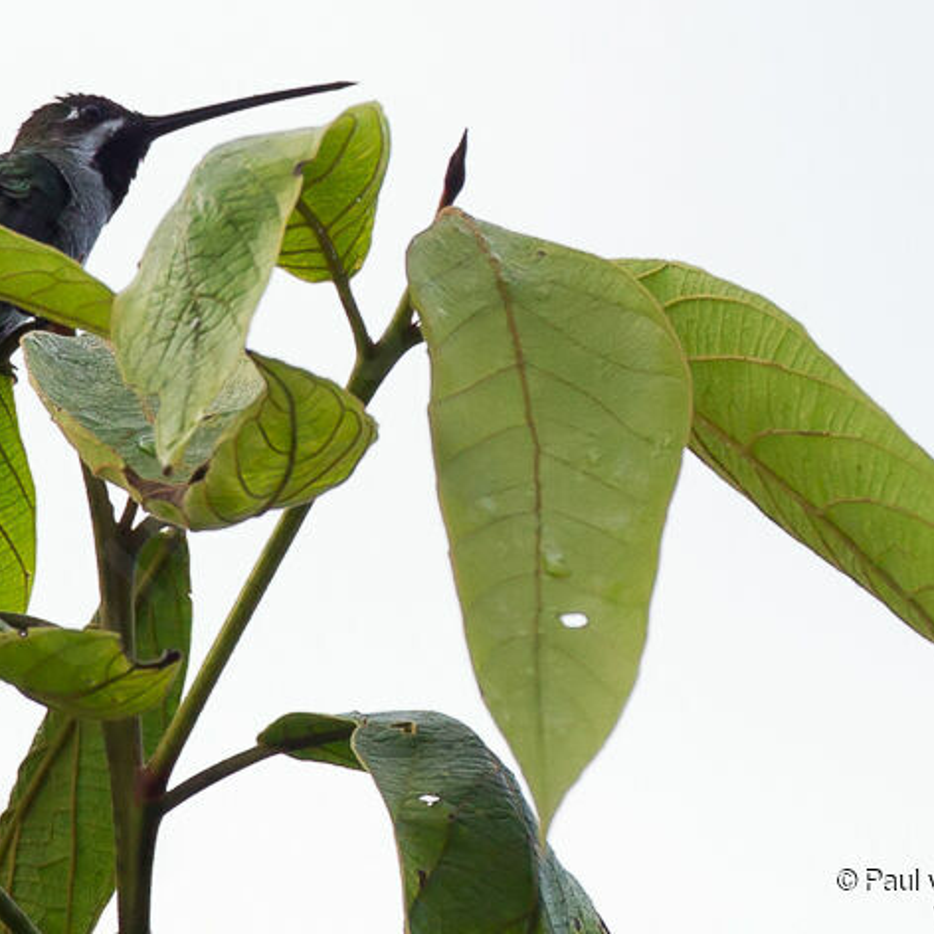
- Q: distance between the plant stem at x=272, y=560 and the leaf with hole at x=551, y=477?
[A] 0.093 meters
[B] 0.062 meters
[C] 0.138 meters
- B
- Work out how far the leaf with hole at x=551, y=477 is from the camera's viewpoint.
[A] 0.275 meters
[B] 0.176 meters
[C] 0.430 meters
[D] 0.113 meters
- C
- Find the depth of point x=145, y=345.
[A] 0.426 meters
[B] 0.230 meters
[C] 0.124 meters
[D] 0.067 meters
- A
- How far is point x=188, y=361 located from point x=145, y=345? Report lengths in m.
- 0.008 meters.
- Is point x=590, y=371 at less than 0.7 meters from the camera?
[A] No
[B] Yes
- B
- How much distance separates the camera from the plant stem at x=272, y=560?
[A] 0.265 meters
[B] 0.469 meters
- B
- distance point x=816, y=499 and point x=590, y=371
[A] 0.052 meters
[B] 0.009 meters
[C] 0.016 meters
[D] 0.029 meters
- A
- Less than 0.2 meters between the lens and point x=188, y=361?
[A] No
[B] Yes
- A
